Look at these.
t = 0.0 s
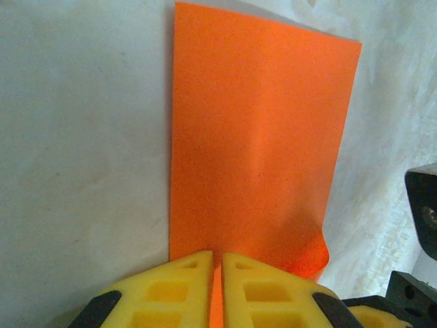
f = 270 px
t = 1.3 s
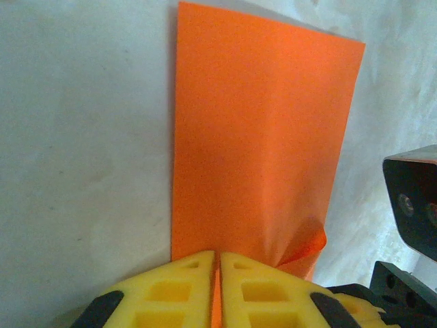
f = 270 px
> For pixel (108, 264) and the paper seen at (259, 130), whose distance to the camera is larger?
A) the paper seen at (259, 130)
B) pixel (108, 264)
A)
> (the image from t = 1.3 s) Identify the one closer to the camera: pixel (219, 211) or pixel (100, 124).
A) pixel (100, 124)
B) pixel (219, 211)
A)
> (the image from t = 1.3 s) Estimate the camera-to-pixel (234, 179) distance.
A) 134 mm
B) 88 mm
B)
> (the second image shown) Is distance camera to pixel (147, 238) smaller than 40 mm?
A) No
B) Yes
A)
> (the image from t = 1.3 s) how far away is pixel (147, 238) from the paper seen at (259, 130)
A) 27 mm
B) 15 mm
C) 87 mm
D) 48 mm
D)
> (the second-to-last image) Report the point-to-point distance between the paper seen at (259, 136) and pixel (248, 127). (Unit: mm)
7 mm
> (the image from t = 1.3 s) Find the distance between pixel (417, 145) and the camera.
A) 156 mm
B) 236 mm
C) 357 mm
B)
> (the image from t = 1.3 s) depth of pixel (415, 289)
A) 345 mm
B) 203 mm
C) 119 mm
C)
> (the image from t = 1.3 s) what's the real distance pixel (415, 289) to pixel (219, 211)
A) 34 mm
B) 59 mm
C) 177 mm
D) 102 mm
D)
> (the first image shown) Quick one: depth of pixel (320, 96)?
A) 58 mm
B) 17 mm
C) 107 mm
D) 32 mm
C)
